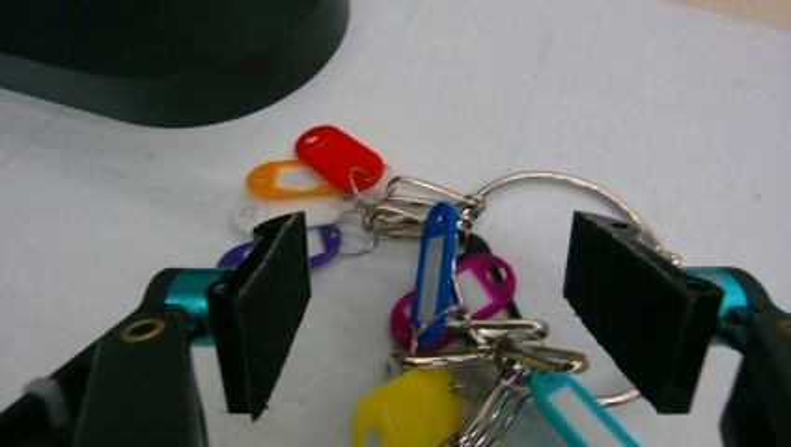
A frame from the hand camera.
How long is it, the blue key tag at [437, 239] (cm)?
Answer: about 4.6cm
